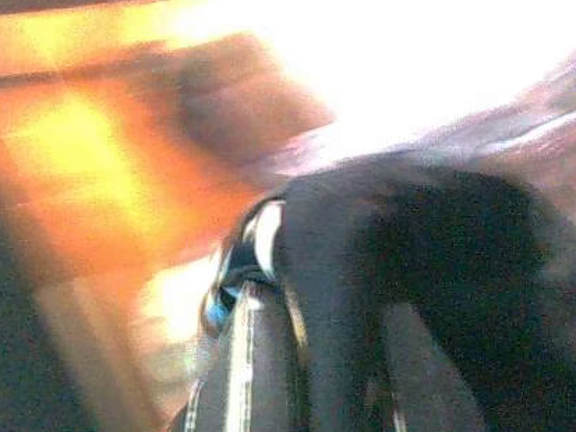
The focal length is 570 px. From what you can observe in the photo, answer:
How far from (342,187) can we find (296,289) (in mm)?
22

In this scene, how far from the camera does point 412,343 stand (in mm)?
80

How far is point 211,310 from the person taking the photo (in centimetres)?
10.9

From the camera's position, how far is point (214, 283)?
0.346 feet

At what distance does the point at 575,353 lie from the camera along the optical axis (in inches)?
4.27

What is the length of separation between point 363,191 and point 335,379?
34 mm

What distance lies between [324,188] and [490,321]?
0.040 metres

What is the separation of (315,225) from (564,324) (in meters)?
0.056

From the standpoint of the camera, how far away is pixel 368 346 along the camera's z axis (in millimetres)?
78

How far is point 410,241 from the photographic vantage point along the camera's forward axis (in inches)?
3.95

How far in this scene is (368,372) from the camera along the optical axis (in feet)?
0.249

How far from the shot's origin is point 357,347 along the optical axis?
0.252 ft

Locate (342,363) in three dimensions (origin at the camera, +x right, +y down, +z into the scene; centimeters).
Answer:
(0.7, 1.9, 7.5)

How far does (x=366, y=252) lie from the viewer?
0.086m

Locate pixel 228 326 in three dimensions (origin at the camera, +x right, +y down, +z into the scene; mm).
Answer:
(-9, 16, 82)

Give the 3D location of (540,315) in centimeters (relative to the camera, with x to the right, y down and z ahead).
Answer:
(4.7, 1.9, 11.0)
